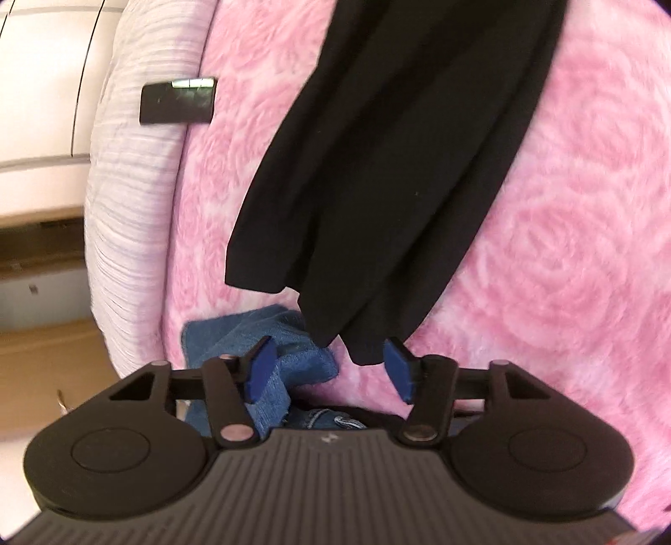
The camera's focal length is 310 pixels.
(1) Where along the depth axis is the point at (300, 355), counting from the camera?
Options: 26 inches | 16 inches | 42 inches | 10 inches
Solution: 10 inches
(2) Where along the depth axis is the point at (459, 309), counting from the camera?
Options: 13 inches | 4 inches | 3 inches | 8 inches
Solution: 8 inches
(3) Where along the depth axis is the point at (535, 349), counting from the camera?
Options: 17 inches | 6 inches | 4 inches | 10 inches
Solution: 6 inches
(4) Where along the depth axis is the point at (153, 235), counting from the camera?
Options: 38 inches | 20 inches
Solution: 20 inches
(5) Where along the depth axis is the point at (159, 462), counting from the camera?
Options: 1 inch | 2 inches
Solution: 2 inches
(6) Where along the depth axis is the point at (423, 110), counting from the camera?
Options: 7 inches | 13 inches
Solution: 7 inches
